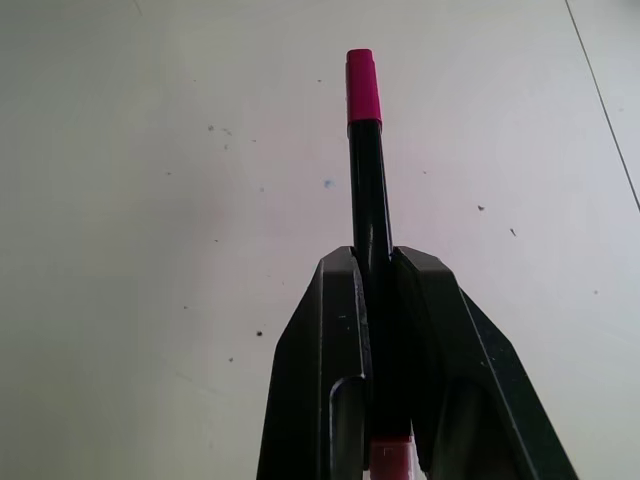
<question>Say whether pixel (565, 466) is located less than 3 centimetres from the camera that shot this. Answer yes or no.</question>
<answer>no</answer>
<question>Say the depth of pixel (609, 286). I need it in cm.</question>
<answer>19.9 centimetres</answer>
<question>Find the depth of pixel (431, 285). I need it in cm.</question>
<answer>7.1 centimetres</answer>
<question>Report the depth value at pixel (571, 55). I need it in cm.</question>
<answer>27.1 centimetres</answer>
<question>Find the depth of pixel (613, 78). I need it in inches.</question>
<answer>10.9 inches</answer>
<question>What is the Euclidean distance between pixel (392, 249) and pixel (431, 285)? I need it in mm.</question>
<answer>23 millimetres</answer>
